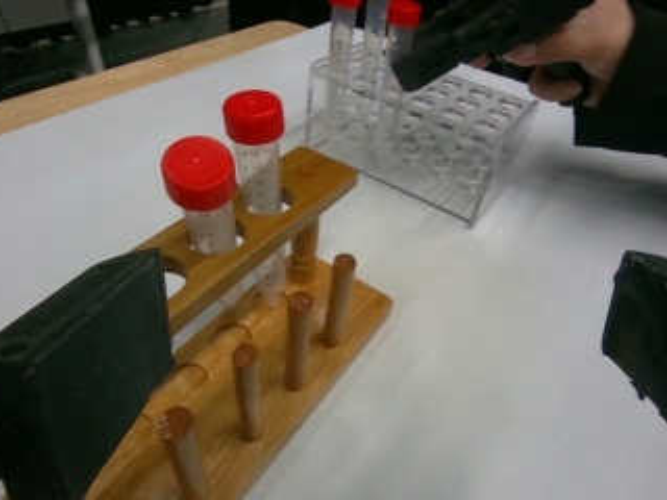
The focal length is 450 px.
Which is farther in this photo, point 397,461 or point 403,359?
point 403,359

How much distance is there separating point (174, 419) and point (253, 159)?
9.0 cm

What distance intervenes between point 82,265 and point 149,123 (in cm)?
17.3

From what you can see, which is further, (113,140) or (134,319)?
(113,140)

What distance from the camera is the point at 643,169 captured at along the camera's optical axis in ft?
1.349

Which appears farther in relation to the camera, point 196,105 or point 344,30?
point 196,105

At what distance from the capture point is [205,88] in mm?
454

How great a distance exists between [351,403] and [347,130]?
0.224m

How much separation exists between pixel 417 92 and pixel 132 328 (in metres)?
0.296

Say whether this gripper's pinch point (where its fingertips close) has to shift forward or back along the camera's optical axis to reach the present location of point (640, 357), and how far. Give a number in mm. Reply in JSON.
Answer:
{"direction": "back", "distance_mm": 37}

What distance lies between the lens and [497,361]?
9.63 inches

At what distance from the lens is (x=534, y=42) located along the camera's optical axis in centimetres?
28.6

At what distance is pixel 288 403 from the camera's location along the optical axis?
0.201 m

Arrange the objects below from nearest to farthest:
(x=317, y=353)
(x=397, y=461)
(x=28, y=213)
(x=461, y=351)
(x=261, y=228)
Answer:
1. (x=261, y=228)
2. (x=397, y=461)
3. (x=317, y=353)
4. (x=461, y=351)
5. (x=28, y=213)

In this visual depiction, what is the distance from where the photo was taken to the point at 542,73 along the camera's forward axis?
0.326 meters

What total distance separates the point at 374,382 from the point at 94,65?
179.7 centimetres

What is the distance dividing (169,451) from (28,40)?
7.406ft

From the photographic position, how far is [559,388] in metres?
0.234

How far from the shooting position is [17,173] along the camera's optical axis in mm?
327

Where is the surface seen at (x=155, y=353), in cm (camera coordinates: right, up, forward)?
(-3.2, -1.8, 8.1)

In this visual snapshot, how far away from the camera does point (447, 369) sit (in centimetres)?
23.8

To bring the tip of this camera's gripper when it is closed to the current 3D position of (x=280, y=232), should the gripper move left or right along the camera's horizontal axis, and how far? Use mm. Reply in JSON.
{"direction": "left", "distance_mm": 33}

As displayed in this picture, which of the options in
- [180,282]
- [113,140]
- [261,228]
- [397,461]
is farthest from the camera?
[113,140]

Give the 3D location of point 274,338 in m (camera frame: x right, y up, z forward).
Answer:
(-0.029, -0.044, 0.226)

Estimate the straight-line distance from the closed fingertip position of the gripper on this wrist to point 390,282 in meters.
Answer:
0.171

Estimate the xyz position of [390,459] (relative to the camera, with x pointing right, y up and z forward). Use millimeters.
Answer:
(26, -94, 201)

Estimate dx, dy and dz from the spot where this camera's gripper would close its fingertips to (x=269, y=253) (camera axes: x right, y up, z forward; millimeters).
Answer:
(-37, 6, 65)
